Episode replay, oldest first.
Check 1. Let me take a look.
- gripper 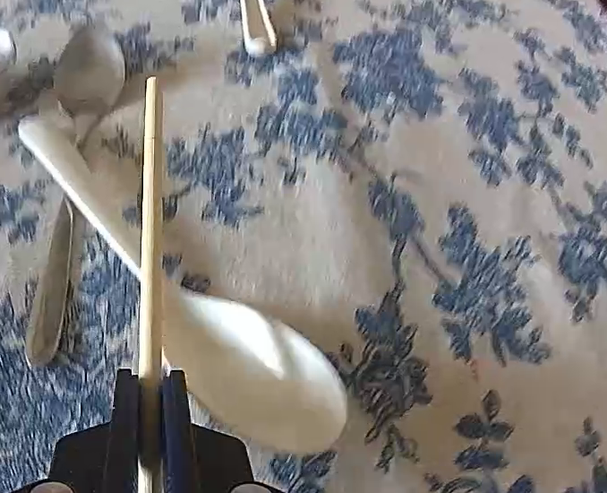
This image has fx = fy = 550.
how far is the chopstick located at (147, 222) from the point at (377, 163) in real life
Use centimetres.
Roughly 9.1cm.
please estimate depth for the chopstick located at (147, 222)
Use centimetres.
Roughly 14.4cm.
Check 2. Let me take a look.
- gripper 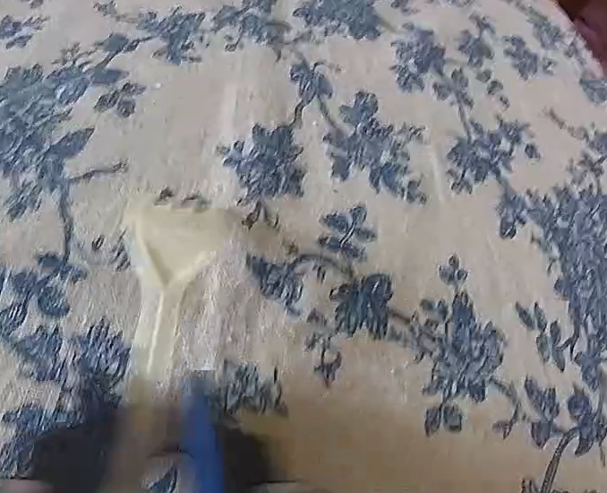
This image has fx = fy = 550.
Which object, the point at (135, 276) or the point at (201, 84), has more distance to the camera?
The point at (201, 84).
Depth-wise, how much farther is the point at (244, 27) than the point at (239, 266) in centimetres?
Roughly 8.2cm.
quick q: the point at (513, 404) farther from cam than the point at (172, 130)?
No.
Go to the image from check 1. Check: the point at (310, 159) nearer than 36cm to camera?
Yes.
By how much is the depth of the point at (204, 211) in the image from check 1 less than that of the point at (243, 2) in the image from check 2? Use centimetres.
7.7cm.
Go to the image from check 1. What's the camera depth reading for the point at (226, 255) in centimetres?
Roughly 16.7cm.
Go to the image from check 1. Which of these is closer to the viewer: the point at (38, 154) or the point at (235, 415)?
The point at (235, 415).
